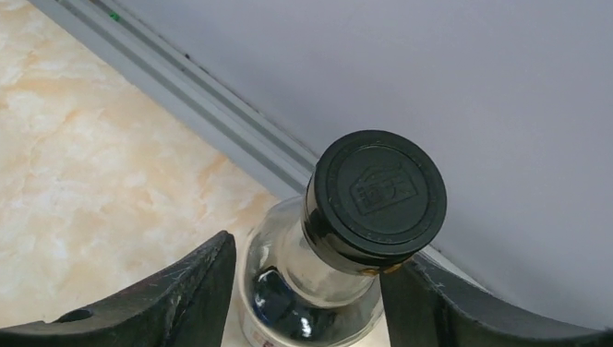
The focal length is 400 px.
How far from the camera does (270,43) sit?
0.35 m

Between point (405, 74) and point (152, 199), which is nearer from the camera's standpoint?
point (405, 74)

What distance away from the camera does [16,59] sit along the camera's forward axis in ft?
1.21

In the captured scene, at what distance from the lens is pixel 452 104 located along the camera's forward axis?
273mm

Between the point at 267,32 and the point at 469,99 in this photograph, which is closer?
the point at 469,99

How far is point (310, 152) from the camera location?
0.41 meters

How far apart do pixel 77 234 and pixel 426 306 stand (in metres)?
0.31

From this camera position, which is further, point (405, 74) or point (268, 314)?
point (405, 74)

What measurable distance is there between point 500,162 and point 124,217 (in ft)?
0.96

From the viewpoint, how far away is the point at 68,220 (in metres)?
0.32

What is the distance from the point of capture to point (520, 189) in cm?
28.8

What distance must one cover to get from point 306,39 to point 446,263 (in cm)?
25.7

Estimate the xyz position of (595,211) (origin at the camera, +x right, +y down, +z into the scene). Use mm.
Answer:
(194, 26, 260)

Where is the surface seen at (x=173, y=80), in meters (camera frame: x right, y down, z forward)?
(-0.132, -0.092, 0.402)

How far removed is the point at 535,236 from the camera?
31.1 centimetres

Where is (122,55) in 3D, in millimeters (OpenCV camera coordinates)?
(-183, -117, 404)

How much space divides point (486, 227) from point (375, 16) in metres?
0.20

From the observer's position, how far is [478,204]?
12.81 inches

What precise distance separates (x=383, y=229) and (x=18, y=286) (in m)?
0.31

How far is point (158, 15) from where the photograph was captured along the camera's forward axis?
1.396 ft

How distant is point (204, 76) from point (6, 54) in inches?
6.91

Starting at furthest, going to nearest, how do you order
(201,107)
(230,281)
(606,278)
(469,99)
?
(201,107)
(606,278)
(469,99)
(230,281)

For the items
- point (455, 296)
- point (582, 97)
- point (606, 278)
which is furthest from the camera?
point (606, 278)
